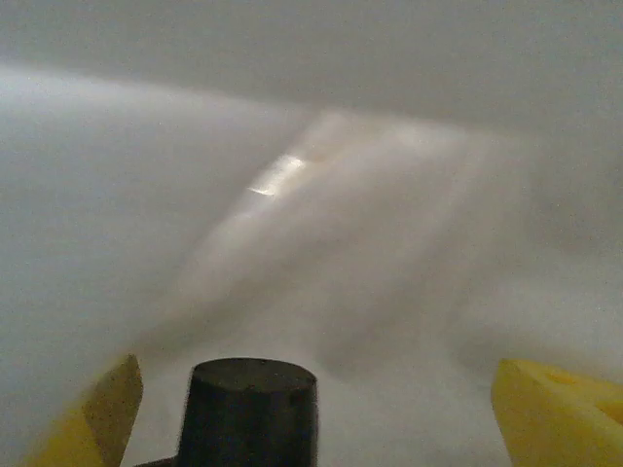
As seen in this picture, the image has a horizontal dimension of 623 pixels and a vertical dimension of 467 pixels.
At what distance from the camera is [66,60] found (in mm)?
227

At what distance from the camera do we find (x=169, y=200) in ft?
0.60

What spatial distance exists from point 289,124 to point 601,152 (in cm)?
10.4

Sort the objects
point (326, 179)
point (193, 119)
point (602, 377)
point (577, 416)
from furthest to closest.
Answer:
point (193, 119), point (326, 179), point (602, 377), point (577, 416)

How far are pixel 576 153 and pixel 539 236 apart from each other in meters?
0.03

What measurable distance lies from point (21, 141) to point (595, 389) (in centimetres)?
31.1

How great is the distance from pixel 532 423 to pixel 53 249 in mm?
249

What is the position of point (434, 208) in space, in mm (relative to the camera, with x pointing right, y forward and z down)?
(41, 126, -8)

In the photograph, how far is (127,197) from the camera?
0.20m

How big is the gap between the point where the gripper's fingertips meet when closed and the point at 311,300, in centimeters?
5.2

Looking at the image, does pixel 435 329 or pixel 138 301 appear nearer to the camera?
pixel 435 329

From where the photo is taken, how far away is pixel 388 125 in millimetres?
135

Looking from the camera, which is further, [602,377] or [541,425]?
[602,377]

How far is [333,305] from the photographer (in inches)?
5.56

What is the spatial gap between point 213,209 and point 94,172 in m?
0.09

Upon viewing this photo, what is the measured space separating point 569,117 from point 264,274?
116mm

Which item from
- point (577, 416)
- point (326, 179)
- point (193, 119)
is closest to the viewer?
point (577, 416)

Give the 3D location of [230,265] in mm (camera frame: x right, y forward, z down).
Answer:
(-34, 164, 14)

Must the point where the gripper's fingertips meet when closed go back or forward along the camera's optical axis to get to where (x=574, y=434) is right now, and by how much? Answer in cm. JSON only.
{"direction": "back", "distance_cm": 2.8}

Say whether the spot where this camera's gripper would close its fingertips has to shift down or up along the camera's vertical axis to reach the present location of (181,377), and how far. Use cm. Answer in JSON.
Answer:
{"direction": "down", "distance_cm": 3.2}

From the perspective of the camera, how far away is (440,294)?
0.12 metres

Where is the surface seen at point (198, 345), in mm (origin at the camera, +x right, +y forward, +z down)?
(-50, 170, 50)

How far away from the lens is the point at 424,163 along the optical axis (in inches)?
5.05

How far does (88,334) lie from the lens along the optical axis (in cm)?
20.6

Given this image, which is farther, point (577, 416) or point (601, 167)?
point (601, 167)

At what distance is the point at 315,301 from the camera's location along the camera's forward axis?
0.14m

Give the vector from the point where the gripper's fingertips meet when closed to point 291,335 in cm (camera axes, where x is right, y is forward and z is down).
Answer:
(-0.8, 5.5, 0.6)
